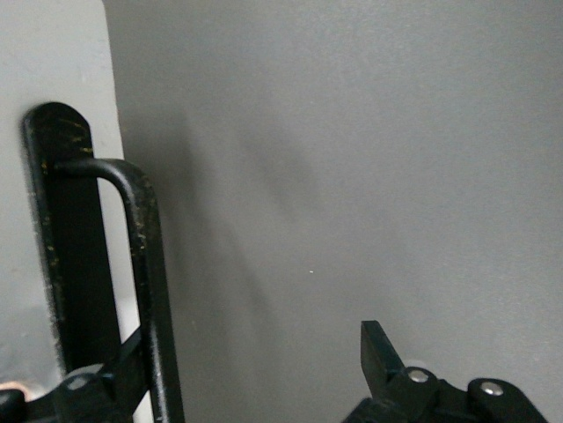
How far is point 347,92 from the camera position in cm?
24.5

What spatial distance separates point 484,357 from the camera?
254 millimetres

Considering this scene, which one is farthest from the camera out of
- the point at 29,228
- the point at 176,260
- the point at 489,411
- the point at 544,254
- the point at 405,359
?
the point at 176,260

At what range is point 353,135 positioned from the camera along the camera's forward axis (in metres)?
0.249

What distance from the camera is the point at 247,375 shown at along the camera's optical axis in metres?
0.295

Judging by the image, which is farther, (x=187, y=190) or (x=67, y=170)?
(x=187, y=190)

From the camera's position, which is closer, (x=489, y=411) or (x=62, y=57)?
(x=489, y=411)

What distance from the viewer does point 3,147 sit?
0.121 m

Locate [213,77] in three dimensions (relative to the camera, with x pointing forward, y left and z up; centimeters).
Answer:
(26.2, 5.5, 10.6)

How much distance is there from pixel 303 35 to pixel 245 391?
29.3cm

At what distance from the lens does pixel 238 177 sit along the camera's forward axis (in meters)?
0.270

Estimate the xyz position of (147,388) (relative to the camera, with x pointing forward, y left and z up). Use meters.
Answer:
(0.131, 0.053, -0.067)

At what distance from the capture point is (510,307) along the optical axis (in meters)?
0.245

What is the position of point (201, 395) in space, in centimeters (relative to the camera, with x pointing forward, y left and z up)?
(30.8, 7.5, -16.3)

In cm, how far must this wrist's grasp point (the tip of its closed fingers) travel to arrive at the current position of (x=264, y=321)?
12.3

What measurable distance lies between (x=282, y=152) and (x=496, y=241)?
16.7cm

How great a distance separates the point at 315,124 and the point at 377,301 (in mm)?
143

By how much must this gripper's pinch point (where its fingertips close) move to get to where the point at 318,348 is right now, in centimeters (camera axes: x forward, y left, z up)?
(11.5, -3.8, -4.7)

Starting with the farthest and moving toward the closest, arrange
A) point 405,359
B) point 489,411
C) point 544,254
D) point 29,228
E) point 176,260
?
1. point 176,260
2. point 405,359
3. point 544,254
4. point 29,228
5. point 489,411

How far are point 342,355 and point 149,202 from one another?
8.61 inches

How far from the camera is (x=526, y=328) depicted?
0.245m

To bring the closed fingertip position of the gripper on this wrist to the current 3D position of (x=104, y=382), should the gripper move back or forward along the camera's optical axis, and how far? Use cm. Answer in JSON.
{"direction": "back", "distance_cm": 5.0}

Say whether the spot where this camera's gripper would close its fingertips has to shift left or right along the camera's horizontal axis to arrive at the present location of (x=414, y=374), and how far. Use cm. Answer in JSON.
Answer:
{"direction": "right", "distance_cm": 5.1}

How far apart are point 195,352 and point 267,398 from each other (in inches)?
2.94

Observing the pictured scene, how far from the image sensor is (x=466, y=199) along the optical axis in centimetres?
24.0

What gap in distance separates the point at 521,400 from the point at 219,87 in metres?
0.253

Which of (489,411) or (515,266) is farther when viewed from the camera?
(515,266)
